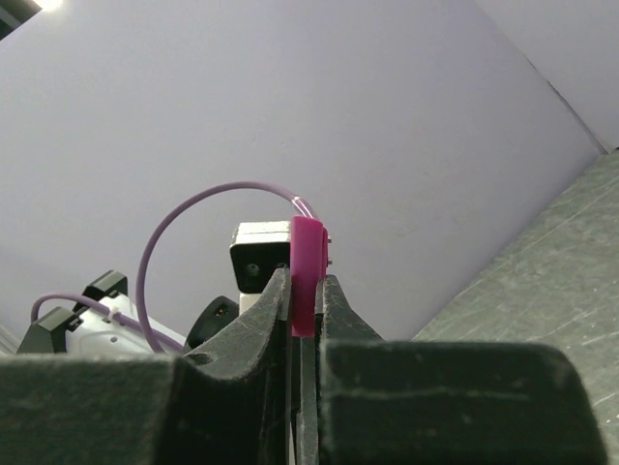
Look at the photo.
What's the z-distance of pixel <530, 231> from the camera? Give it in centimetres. 72.5 centimetres.
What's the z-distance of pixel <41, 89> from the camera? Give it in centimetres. 73.4 centimetres.
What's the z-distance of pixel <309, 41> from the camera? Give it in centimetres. 73.5 centimetres.
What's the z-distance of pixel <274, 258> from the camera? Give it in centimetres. 25.5 centimetres.
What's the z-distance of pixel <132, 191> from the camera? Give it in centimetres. 74.8 centimetres.
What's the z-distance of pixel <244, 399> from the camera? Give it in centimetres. 6.3 centimetres.
